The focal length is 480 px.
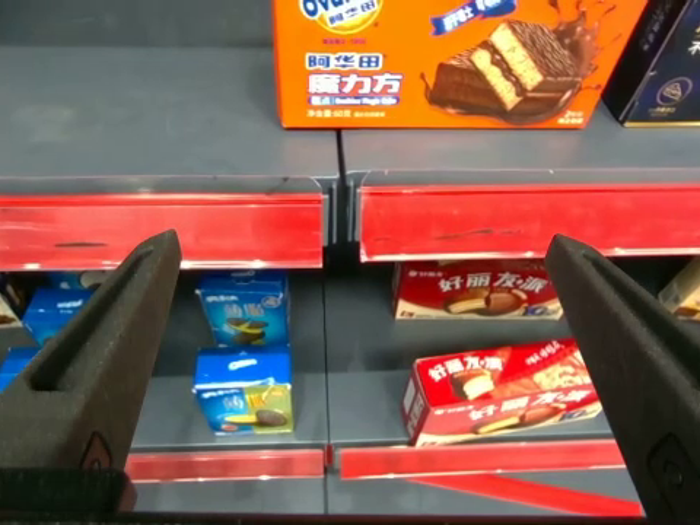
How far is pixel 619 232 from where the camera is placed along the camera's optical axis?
26.2cm

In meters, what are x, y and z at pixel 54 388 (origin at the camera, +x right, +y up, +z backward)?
(-0.048, -0.021, -0.076)

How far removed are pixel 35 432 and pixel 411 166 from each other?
21.2 centimetres

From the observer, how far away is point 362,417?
584 mm

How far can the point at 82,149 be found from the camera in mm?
252

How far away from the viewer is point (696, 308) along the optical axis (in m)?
0.65

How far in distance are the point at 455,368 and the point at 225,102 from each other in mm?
356

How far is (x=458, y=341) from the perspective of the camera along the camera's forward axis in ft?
2.12

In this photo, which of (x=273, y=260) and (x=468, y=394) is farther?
(x=468, y=394)

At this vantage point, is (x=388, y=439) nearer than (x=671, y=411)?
No

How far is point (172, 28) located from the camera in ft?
1.12

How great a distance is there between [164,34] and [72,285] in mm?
356

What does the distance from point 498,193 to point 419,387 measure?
0.31 meters

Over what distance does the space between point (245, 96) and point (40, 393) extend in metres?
0.25

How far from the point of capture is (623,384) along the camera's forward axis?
0.09 metres

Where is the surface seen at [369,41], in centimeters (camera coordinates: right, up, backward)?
(1.0, 10.8, -23.2)

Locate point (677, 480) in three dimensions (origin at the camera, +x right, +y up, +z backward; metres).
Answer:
(0.053, -0.035, -0.078)

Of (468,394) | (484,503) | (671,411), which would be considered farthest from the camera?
(484,503)

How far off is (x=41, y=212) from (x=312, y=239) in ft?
0.45

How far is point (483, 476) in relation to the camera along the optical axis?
0.61m

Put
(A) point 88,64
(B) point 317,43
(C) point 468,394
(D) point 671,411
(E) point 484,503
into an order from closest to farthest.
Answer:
(D) point 671,411
(B) point 317,43
(A) point 88,64
(C) point 468,394
(E) point 484,503

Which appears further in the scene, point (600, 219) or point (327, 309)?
point (327, 309)

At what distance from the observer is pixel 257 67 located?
31.2 cm
